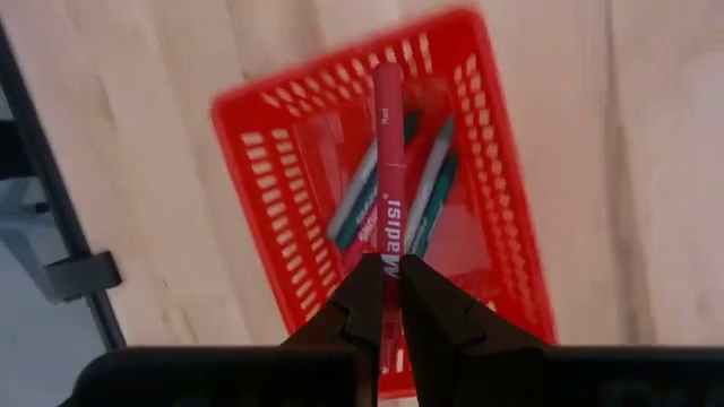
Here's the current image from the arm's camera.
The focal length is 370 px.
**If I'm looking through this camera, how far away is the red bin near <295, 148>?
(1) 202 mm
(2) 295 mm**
1

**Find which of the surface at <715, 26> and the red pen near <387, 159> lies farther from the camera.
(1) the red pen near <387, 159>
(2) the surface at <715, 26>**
2

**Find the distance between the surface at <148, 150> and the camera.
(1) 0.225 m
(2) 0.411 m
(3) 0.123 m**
1

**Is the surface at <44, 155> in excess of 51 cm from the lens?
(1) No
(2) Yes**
1

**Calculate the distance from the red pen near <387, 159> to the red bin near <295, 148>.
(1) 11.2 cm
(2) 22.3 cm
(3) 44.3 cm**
1

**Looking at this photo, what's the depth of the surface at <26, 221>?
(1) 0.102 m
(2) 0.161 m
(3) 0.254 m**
3

